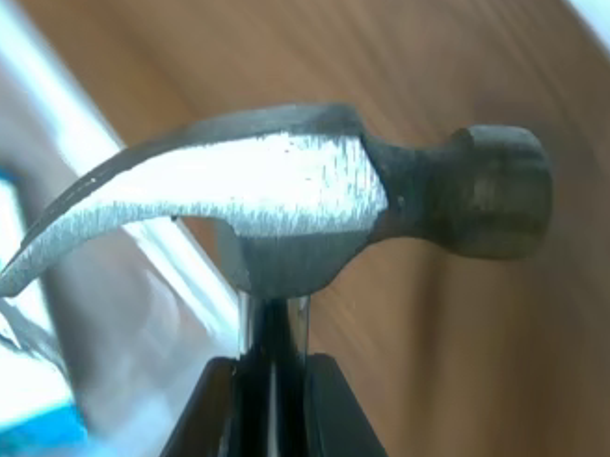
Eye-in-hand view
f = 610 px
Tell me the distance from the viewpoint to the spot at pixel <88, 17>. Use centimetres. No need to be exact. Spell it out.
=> thirty-four centimetres
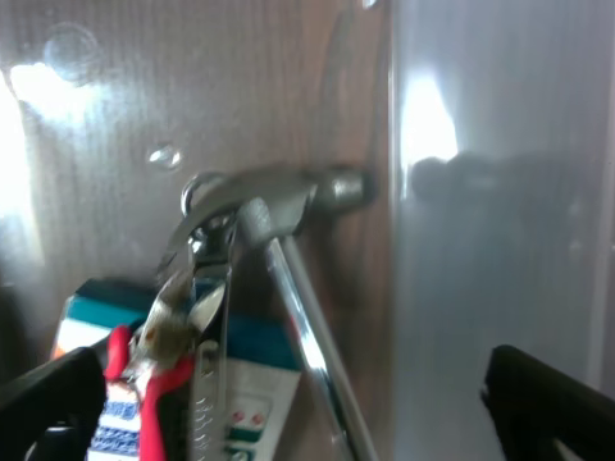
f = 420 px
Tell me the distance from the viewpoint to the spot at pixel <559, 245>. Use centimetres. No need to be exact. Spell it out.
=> seventeen centimetres
